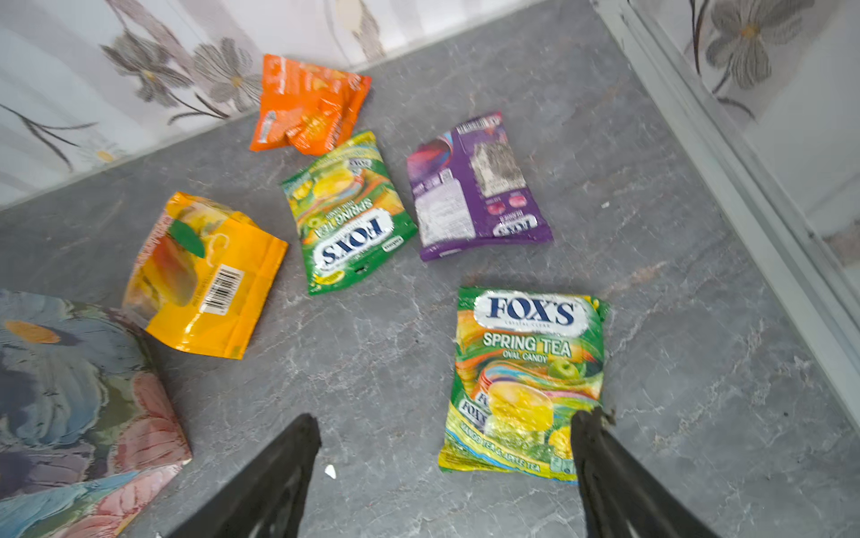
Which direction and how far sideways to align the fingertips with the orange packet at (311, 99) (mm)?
171 left
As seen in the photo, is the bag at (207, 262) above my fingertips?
yes
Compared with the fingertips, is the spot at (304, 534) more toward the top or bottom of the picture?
bottom
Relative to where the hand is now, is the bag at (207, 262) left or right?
left
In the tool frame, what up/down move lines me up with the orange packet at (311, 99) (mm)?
87 up
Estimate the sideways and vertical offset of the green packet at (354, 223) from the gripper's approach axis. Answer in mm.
96 left, 28 down
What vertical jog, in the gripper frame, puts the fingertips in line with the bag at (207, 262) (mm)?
57 down
